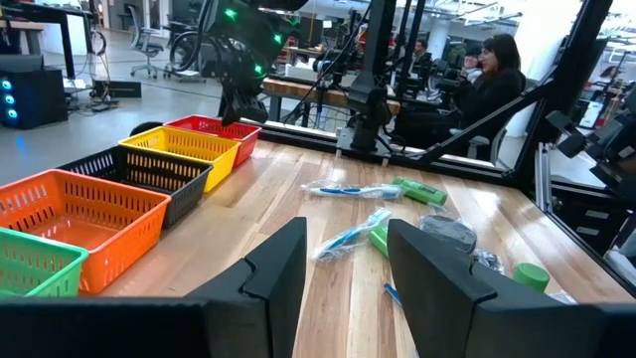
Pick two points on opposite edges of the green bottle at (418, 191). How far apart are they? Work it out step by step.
Actual size ~ 9.8 cm
Edge pixels: (392, 182), (444, 201)
Apparent size = sqrt((444 - 392)**2 + (201 - 182)**2) = 55 px
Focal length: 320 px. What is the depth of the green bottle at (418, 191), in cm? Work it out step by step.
Distance from the camera = focal length * actual size / apparent size = 320 * 9.8 / 55 = 57.0 cm
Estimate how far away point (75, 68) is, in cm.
384.6
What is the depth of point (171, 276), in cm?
32.4
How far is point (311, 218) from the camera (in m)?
0.47
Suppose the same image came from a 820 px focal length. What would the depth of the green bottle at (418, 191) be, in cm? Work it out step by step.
Distance from the camera = focal length * actual size / apparent size = 820 * 9.8 / 55 = 146.1 cm
